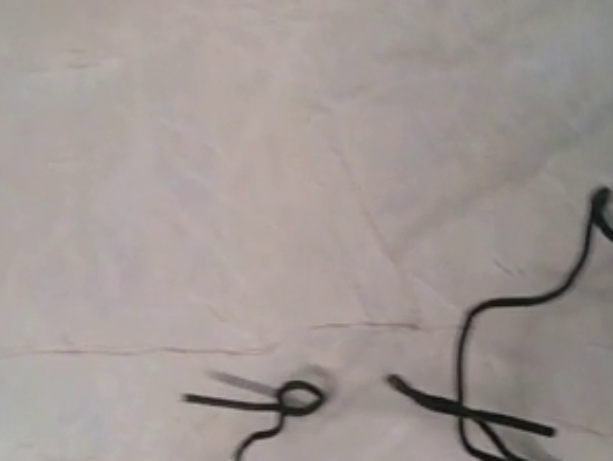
Query: Let me know the depth of the surface at (x=417, y=252). Use a full sentence.
Result: Relative to the camera, the surface at (x=417, y=252) sits at a depth of 18.1 cm.
Query: What depth does the camera see the surface at (x=155, y=316) at? Use a full sentence.
Result: The scene depth at the surface at (x=155, y=316) is 21.3 cm.
Query: What distance is there between the surface at (x=79, y=352) and the surface at (x=512, y=282)? Use a full sentence.
Result: The Euclidean distance from the surface at (x=79, y=352) to the surface at (x=512, y=282) measures 11.7 cm.
Query: the surface at (x=512, y=282) vs the surface at (x=5, y=343), which is further away
Use a full sentence.
Result: Comparing the surface at (x=512, y=282) with the surface at (x=5, y=343), the object at greater depth is the surface at (x=5, y=343).
